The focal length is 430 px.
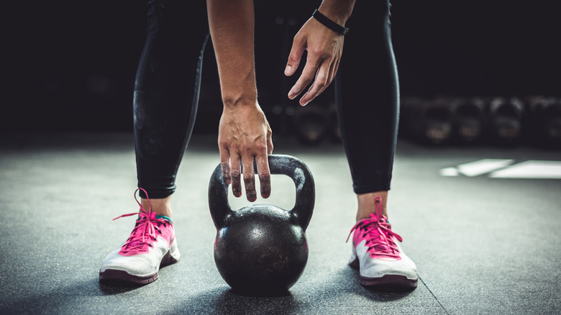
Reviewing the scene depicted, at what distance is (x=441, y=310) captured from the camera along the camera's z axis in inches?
31.3

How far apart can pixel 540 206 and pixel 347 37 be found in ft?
4.13

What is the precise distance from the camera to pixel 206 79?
15.7ft

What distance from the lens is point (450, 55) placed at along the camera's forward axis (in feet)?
17.3

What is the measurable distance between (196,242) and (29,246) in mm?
421

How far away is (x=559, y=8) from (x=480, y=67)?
3.60ft

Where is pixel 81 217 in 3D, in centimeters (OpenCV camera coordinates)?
(-65, 20, 139)

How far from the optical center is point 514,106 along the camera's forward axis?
3.98m

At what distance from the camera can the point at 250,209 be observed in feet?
2.77

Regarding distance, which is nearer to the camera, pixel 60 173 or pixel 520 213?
pixel 520 213

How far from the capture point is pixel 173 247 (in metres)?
1.04

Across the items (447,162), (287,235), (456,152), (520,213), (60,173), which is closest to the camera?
(287,235)

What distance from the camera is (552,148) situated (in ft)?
12.6

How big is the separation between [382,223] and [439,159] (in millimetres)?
2317

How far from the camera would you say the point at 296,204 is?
33.6 inches

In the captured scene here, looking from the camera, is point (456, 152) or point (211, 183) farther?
point (456, 152)

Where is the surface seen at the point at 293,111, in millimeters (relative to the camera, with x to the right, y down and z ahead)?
(141, -512, 4777)

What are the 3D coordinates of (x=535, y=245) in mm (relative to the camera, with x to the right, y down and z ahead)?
(730, 252, 1219)

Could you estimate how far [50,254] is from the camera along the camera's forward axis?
1.04 m

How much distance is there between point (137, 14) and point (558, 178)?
13.8 ft

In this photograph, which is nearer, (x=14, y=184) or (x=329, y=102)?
(x=14, y=184)

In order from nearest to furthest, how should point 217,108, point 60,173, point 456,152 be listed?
point 60,173 → point 456,152 → point 217,108

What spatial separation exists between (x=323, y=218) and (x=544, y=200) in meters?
1.07
